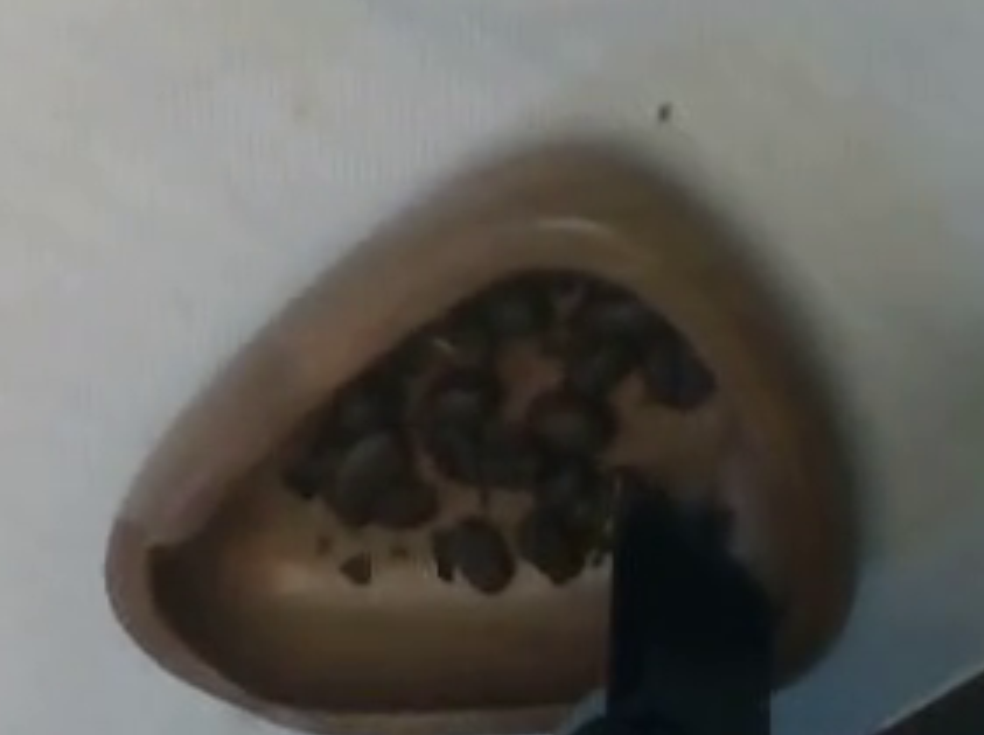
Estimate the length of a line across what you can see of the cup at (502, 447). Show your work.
Real span ≈ 9.3 cm
Endpoints: (111, 540), (823, 372)
Apparent span = √((823 − 111)² + (540 − 372)²) = 732 px
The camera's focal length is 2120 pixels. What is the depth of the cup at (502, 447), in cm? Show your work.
Depth = focal length × real span / apparent span = 2120 × 9.3 / 732 = 26.9 cm
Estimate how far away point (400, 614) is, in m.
0.288
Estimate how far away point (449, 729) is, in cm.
29.4
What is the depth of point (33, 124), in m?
0.252
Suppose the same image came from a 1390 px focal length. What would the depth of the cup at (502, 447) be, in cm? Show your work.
Depth = focal length × real span / apparent span = 1390 × 9.3 / 732 = 17.7 cm
